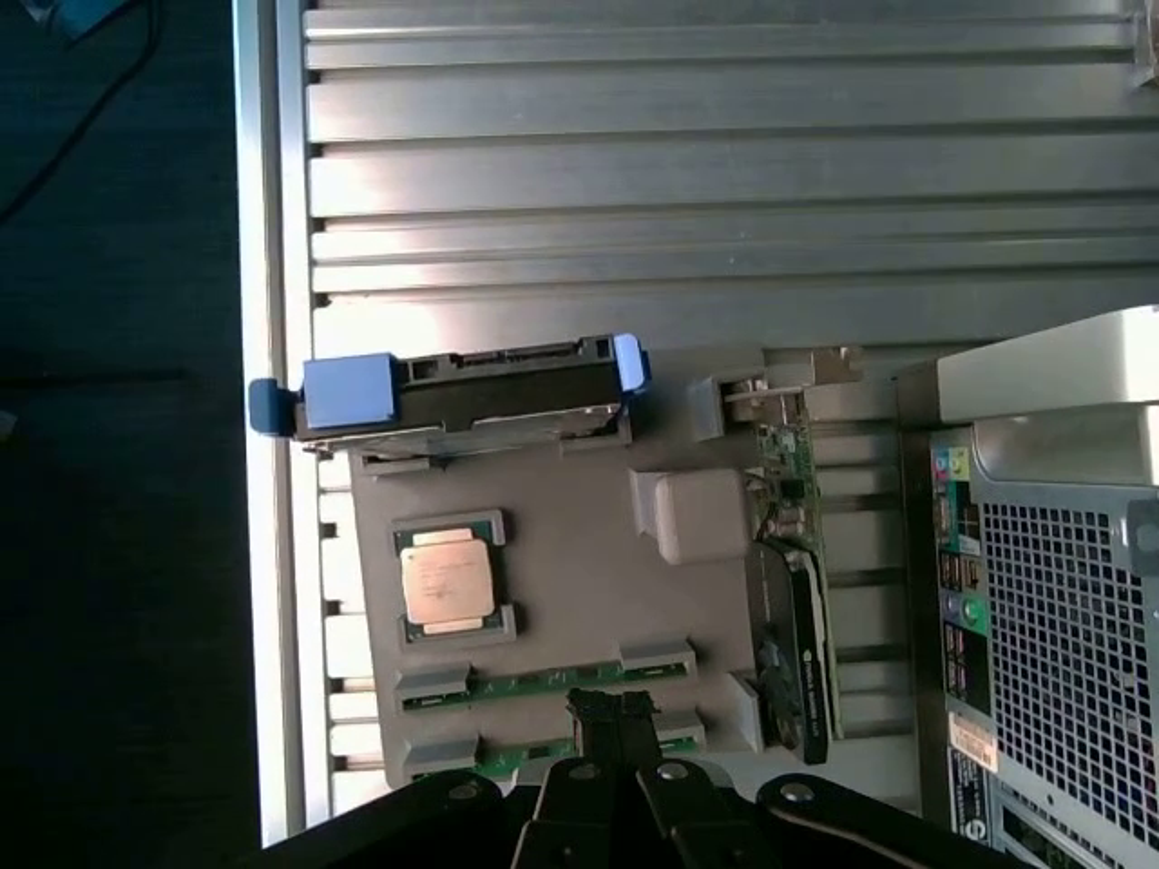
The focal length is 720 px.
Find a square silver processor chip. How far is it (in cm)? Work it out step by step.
Pixel: (448, 589)
Opposite edges: (441, 533), (453, 630)
Span in the image = √((453 - 441)² + (630 - 533)²) = 98 px
Physical span ≈ 4.8 cm
Depth = focal length · physical span / span in the image = 720 · 4.8 / 98 = 35.3 cm
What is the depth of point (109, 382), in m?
1.220
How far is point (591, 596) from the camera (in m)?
0.361
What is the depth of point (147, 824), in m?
1.186
